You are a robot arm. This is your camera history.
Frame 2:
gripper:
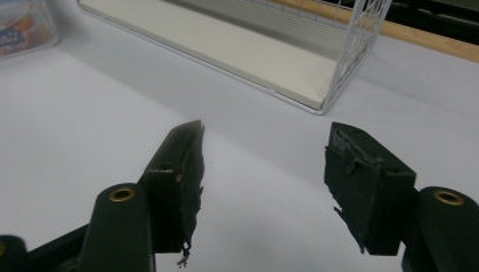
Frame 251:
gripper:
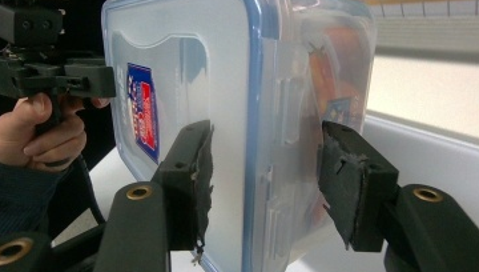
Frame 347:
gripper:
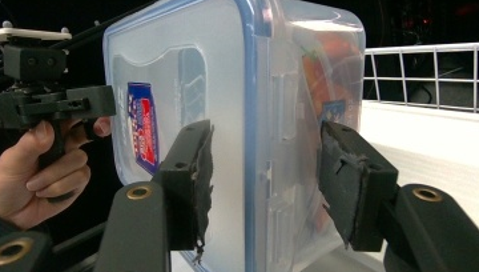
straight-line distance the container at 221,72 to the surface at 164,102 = 8 cm
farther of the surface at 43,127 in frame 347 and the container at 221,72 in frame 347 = the surface at 43,127 in frame 347
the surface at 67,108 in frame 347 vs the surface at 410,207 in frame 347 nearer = the surface at 410,207 in frame 347
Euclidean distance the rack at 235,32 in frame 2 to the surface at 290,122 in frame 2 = 16 cm
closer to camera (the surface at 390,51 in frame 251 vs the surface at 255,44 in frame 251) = the surface at 255,44 in frame 251
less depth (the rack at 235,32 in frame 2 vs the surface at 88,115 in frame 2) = the surface at 88,115 in frame 2
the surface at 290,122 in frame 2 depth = 29 cm
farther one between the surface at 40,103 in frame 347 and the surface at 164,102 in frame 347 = the surface at 40,103 in frame 347
